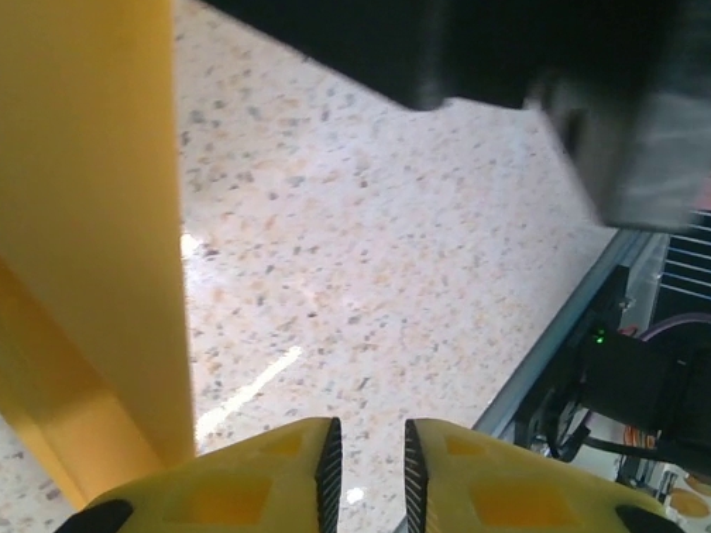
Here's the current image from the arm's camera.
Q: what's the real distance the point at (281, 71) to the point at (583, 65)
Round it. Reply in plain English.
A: Looks like 0.08m.
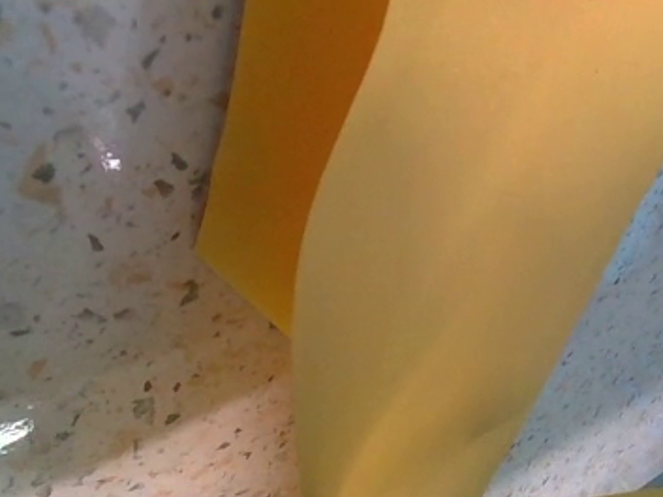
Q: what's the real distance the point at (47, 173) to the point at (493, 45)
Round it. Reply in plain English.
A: Looks like 0.06m.
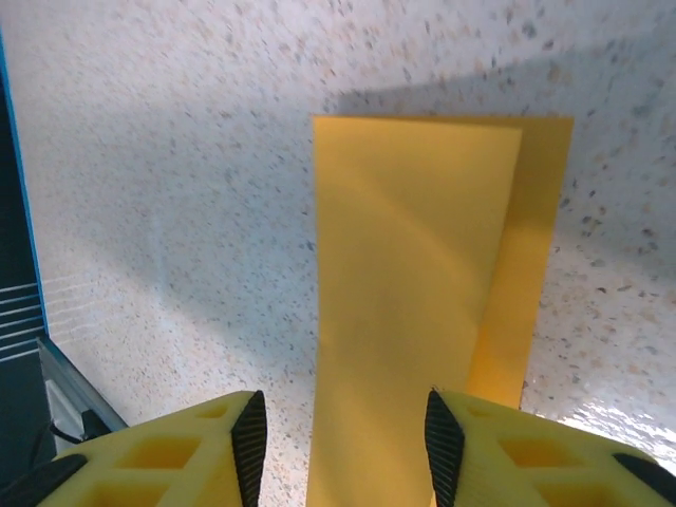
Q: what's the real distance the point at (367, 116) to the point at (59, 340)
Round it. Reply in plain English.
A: Looks like 0.59m.
